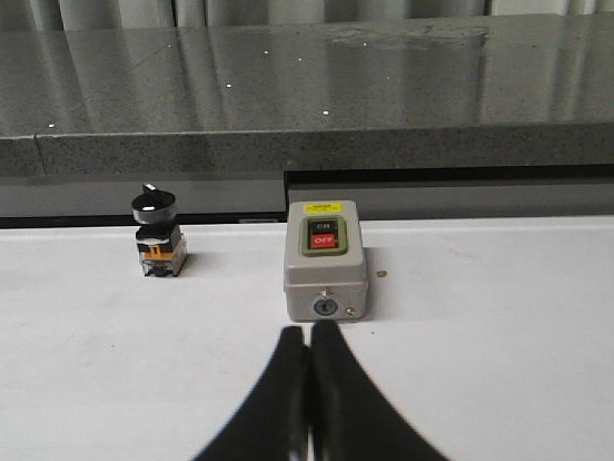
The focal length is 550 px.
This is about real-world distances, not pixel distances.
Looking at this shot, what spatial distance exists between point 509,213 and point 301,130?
8.58 inches

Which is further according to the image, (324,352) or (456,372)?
(456,372)

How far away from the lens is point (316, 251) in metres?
0.39

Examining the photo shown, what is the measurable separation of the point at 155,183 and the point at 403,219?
0.24 meters

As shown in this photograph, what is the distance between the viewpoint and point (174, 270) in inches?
18.03

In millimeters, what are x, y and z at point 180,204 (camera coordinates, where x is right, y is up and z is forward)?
(-125, 26, 542)

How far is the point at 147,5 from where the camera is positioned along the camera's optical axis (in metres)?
1.00

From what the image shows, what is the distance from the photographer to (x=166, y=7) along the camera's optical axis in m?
1.00

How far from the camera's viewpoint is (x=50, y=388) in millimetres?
356

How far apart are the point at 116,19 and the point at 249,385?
0.92m

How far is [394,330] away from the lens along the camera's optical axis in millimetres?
391

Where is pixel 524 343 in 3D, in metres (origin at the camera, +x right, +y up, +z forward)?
(0.146, -0.076, 0.374)

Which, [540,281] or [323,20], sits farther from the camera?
[323,20]

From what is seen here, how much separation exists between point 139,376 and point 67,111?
0.32 meters

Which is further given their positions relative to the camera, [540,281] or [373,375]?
[540,281]

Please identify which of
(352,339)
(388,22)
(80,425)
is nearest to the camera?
(80,425)

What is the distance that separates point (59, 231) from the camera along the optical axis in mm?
539

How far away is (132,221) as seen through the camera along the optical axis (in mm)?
546

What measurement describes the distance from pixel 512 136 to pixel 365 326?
0.22 m

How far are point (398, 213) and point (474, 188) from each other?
74 mm

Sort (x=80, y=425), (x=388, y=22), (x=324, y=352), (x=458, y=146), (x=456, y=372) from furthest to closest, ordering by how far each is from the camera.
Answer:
1. (x=388, y=22)
2. (x=458, y=146)
3. (x=456, y=372)
4. (x=80, y=425)
5. (x=324, y=352)

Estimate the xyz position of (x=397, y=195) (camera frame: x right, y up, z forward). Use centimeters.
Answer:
(8.8, 3.4, 52.8)

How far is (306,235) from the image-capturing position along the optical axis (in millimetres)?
410
